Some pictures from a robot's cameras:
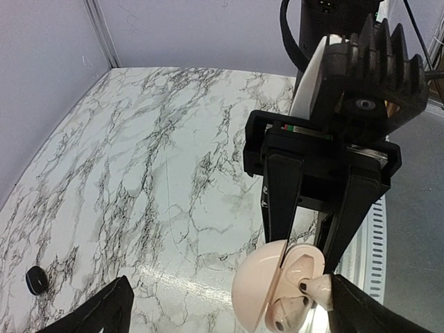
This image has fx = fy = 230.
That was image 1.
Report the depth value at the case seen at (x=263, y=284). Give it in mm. Roughly 87 millimeters
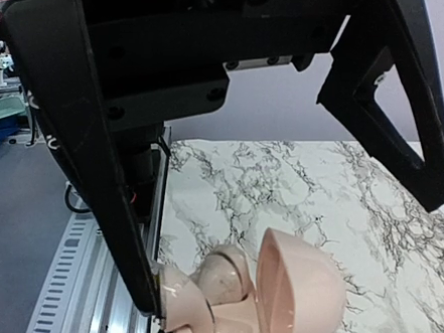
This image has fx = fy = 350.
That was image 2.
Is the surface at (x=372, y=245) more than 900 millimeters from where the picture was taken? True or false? False
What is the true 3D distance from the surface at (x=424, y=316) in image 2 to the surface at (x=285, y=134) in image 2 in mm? Roughly 502 millimeters
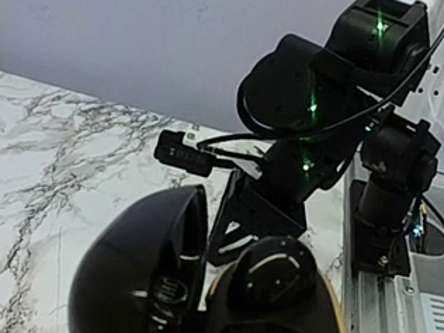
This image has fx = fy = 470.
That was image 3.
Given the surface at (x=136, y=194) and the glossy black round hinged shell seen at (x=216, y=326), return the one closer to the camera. The glossy black round hinged shell seen at (x=216, y=326)
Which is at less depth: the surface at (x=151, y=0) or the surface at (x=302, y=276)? The surface at (x=302, y=276)
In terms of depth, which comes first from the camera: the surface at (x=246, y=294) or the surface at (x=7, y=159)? The surface at (x=246, y=294)
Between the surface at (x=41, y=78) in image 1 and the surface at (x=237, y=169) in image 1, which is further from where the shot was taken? The surface at (x=41, y=78) in image 1
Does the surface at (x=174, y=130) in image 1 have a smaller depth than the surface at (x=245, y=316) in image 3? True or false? False
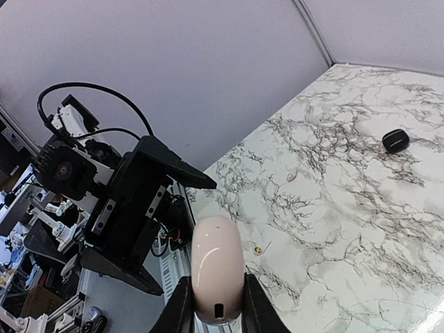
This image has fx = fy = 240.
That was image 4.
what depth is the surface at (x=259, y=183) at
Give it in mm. Roughly 557 millimeters
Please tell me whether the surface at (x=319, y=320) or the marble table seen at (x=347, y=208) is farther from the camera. The marble table seen at (x=347, y=208)
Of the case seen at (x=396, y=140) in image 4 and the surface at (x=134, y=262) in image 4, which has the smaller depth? The surface at (x=134, y=262) in image 4
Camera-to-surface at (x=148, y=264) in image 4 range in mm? Roughly 590 millimeters
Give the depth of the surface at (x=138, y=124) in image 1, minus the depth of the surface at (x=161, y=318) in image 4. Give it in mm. 451 millimeters
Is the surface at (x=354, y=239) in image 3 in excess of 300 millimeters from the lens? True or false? True
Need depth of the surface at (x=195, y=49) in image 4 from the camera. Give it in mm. Roughly 693 millimeters
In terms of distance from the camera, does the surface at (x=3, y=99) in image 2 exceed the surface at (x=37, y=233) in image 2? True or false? True
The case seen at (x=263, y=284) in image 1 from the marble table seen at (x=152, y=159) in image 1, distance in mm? Roughly 402 millimeters
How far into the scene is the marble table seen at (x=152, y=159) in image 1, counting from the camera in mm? Roughly 449 millimeters
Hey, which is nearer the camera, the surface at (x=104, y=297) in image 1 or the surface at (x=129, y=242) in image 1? The surface at (x=104, y=297) in image 1
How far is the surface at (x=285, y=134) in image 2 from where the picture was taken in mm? Roughly 751 millimeters
